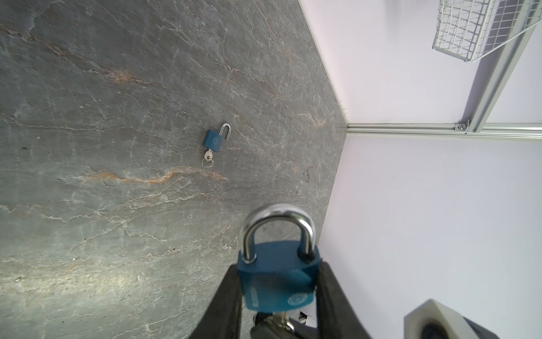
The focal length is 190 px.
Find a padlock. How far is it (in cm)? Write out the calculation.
Location: (277, 266)
Endpoints: (266, 205), (288, 310)
Size in pixels = √((288 - 266)² + (310 - 205)²) = 107 px
Physical size ≈ 4.7 cm
Distance = focal length · physical size / size in pixels = 190 · 4.7 / 107 = 8.3 cm
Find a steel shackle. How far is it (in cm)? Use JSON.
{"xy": [281, 211], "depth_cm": 7.5}
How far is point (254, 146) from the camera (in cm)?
37.3
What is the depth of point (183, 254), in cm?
28.2
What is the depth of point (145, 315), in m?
0.250
